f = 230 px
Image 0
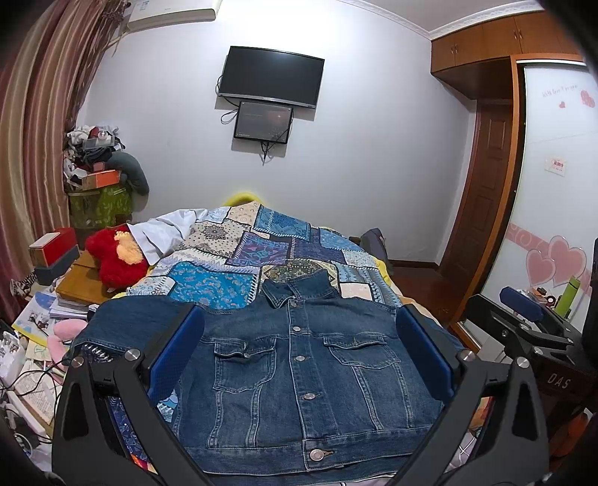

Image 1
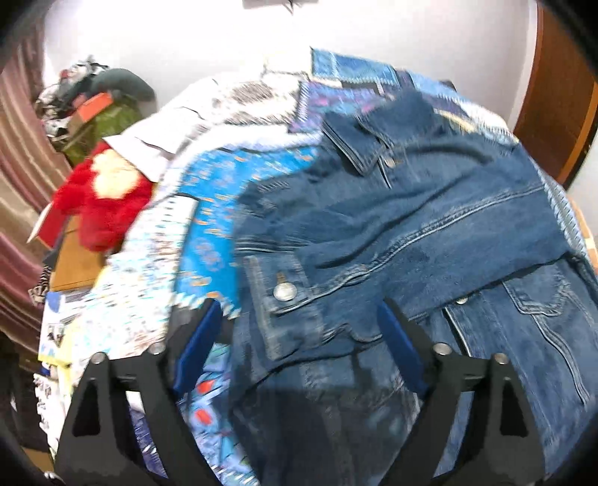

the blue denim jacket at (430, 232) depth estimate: 0.7ft
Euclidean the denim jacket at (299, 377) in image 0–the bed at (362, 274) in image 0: 1.7ft
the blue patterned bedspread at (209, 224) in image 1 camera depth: 0.8ft
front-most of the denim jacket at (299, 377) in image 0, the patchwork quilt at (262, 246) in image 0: the denim jacket
